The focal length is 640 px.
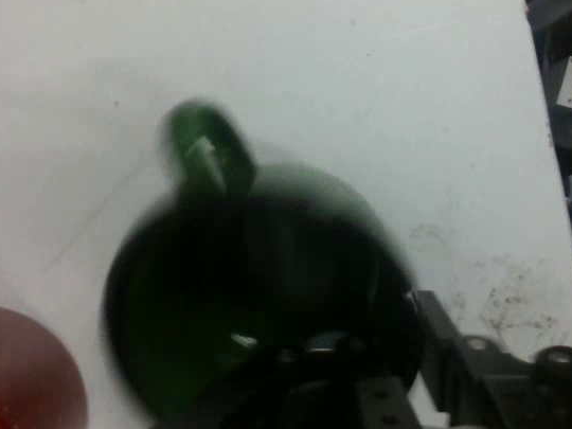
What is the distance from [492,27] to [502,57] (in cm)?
1.3

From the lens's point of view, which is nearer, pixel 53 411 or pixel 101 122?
pixel 53 411

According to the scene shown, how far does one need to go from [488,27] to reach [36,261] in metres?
0.20

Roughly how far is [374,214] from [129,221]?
9.7cm

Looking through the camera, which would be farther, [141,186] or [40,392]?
[141,186]

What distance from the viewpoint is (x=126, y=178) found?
0.25 m

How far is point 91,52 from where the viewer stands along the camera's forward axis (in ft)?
0.82

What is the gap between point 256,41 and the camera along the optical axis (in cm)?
25.4

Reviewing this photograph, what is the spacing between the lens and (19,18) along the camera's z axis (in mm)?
249

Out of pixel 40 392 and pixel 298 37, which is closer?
pixel 40 392

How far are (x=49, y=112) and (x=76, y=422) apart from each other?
11.9 cm

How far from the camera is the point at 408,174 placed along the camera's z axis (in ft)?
0.85

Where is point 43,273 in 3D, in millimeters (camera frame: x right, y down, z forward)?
(-94, 23, 251)

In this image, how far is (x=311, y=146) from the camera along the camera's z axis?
256mm

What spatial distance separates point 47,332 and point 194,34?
0.13 m

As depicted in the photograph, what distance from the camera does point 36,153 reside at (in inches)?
9.84

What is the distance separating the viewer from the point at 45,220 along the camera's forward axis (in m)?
0.25

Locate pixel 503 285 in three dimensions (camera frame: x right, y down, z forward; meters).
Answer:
(0.088, 0.029, 0.262)

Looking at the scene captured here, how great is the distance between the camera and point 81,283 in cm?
25.2

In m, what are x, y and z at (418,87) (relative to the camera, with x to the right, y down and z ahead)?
(0.053, -0.051, 0.258)

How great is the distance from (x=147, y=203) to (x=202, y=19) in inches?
2.99
